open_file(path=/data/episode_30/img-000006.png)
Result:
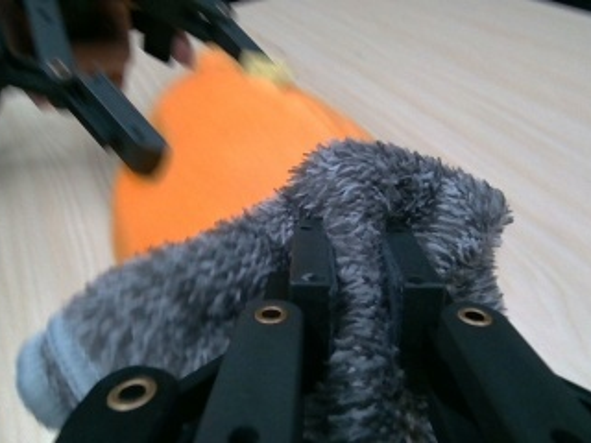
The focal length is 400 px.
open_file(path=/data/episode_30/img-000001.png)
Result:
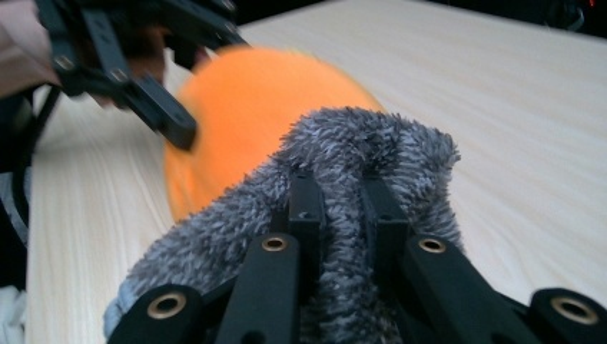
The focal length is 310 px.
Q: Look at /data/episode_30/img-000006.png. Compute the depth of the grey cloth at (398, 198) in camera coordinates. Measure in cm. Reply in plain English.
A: In camera coordinates, the grey cloth at (398, 198) has a depth of 9.7 cm.
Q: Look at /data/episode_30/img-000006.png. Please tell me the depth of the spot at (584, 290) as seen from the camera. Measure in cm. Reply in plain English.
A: The z-distance from the camera to the spot at (584, 290) is 19.4 cm.
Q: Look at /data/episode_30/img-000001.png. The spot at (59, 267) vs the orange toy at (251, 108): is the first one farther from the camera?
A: Yes.
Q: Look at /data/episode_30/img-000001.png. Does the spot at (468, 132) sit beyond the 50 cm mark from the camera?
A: No.
